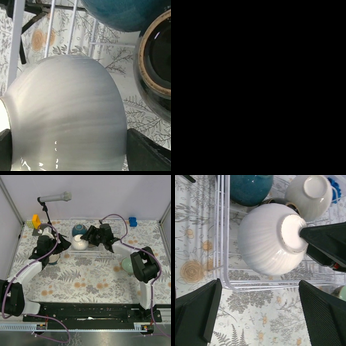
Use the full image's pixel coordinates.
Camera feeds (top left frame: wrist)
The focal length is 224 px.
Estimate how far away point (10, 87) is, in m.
0.160
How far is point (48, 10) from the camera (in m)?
0.369
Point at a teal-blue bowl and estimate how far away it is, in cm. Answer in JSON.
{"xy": [128, 0], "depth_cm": 18.1}
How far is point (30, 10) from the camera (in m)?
0.357
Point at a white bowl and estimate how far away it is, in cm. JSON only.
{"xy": [66, 124], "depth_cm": 13.4}
